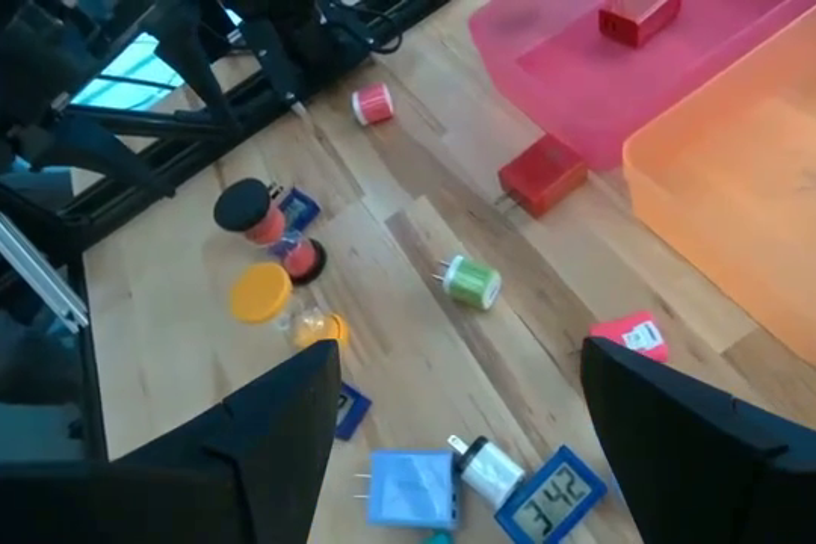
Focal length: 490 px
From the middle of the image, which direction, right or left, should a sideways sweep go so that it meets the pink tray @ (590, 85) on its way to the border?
Right
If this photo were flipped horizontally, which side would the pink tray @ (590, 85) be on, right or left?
Left
